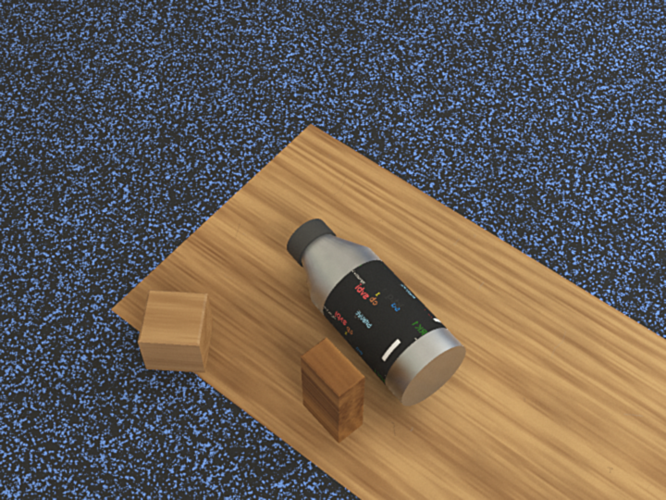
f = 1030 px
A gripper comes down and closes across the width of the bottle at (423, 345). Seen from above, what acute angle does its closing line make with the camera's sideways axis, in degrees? 37
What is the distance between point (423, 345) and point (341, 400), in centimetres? 5.9
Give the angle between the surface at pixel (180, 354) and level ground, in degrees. 90
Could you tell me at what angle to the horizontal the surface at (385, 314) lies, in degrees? 14
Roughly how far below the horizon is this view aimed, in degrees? 55
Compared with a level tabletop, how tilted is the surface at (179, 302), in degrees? 0
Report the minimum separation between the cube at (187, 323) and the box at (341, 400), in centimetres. 6.4
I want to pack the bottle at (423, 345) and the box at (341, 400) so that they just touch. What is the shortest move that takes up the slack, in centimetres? 2.0
